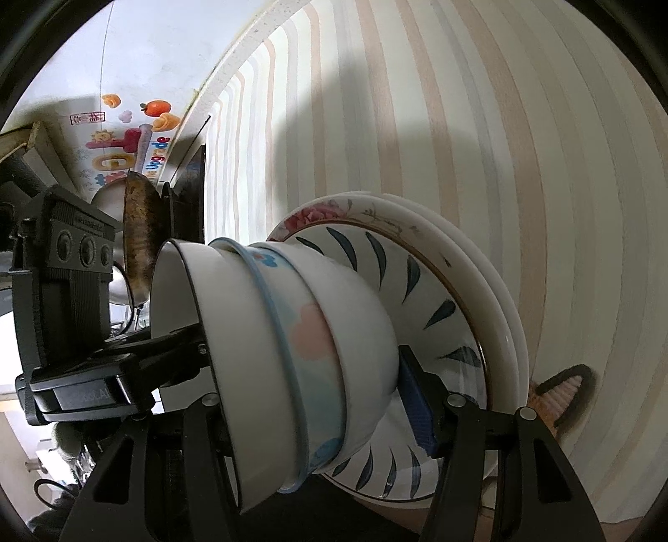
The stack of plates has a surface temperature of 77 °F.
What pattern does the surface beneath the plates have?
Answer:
It has stripes in beige, grey and off-white.
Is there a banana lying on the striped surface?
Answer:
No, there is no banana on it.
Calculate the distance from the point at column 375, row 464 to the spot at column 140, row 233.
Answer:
453 mm
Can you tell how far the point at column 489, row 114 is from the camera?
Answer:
90 mm
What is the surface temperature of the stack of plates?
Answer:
77 °F
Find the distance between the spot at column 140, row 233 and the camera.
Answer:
338 mm
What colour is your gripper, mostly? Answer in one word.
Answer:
Black
